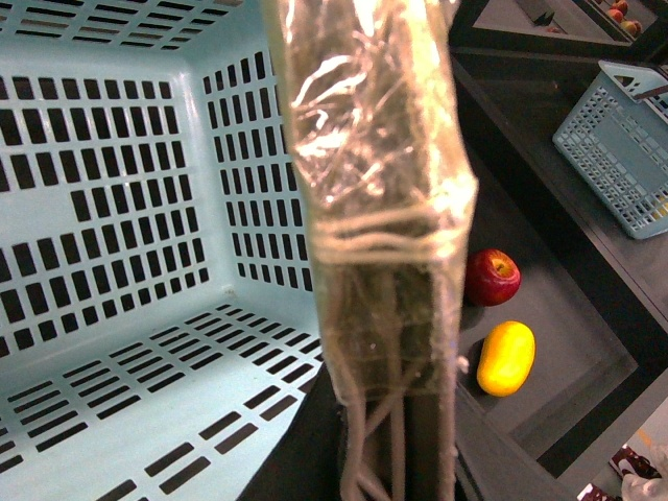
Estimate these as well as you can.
So how far away from us is the surface at (469, 268) in this picture? Answer: 587 mm
distance from camera to the red apple @ (493, 277)? Answer: 571 mm
quick check: the mango @ (505, 358) or the surface at (579, 291) closer to cam? Answer: The mango @ (505, 358)
Next: the surface at (213, 170) or the surface at (516, 430), which is closer to the camera? Answer: The surface at (213, 170)
